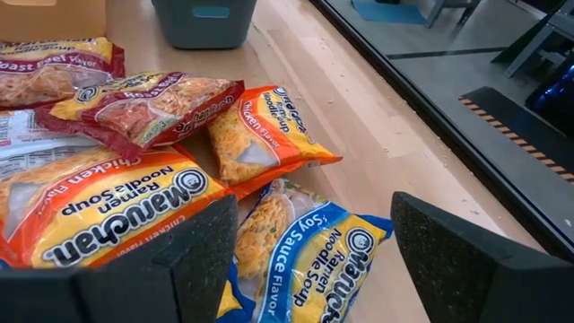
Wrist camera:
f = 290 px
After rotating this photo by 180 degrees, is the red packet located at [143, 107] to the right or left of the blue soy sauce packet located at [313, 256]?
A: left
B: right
B: right
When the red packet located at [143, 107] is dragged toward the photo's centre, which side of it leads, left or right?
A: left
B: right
B: right
